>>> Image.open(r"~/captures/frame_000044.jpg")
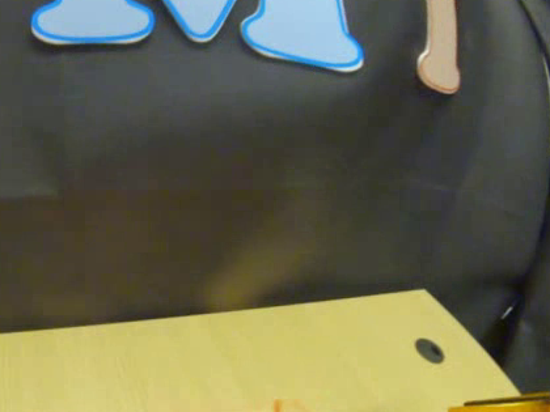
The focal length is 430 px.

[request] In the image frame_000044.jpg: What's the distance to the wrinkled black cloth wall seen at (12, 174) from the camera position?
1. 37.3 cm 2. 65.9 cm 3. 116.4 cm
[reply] 1
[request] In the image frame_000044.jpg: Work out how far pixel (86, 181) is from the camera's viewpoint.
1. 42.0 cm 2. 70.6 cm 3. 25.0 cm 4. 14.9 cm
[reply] 1
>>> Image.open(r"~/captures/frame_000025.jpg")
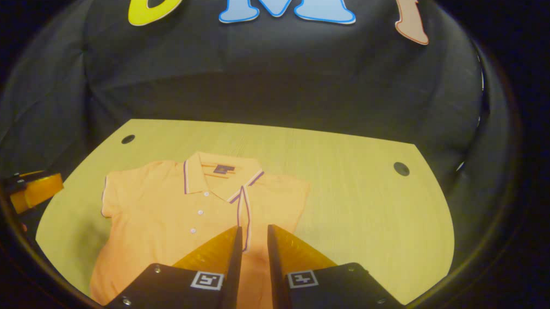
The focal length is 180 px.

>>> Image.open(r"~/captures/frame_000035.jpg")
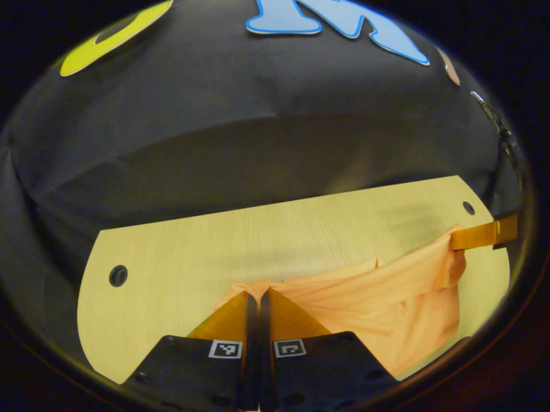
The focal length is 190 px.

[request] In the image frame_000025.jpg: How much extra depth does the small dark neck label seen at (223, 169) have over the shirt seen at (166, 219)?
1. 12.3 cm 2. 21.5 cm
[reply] 1
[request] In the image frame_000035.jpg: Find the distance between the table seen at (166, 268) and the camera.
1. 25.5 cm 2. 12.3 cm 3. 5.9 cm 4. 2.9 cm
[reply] 1
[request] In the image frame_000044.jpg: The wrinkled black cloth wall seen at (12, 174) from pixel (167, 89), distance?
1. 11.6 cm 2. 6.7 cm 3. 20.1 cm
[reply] 3
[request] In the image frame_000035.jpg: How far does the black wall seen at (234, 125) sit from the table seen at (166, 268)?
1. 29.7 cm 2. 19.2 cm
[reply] 1
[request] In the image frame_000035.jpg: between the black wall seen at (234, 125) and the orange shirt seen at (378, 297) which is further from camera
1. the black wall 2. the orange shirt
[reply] 1
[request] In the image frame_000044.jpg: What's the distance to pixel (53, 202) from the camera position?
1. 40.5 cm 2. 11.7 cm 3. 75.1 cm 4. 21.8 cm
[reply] 1
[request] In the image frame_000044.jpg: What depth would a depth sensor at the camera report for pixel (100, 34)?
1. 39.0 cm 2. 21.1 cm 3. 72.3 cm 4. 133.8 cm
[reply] 1
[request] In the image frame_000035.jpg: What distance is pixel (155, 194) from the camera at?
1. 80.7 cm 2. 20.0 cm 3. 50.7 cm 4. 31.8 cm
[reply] 4
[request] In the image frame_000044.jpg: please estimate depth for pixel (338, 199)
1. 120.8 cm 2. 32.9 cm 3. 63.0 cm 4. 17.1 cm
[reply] 3
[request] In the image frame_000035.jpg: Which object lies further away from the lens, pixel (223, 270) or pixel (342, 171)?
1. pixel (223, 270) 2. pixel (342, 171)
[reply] 2
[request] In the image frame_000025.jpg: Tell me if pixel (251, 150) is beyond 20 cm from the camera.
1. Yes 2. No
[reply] 1
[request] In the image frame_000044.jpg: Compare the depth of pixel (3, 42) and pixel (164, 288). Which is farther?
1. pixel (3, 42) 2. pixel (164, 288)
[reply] 2
